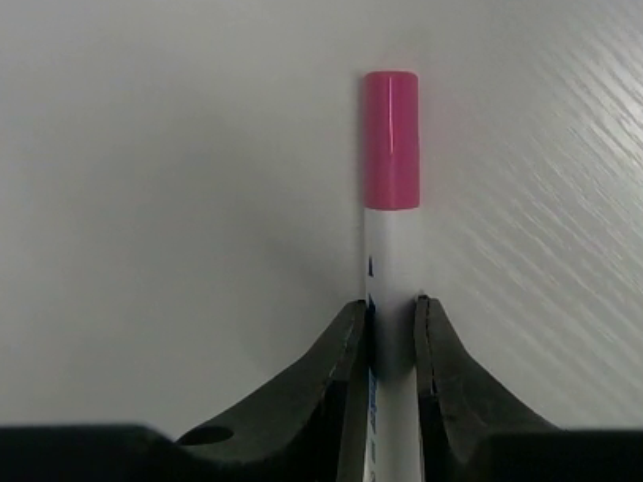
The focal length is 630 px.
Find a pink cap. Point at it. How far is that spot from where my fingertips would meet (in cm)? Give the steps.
Where the fingertips would meet: at (394, 315), depth ≈ 14.9 cm
Pink cap: at (390, 159), depth ≈ 14.0 cm
Forward = object depth - fingertip depth = 14.0 - 14.9 = -0.9 cm
Right of the fingertips ≈ -0.1 cm
Down from the fingertips ≈ -3.6 cm
Straight-line distance = √(forward² + right² + down²) = √((-0.9)² + (-0.1)² + (-3.6)²) = 3.7 cm
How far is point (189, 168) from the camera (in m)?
0.15
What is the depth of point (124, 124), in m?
0.15
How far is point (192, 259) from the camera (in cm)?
15.1
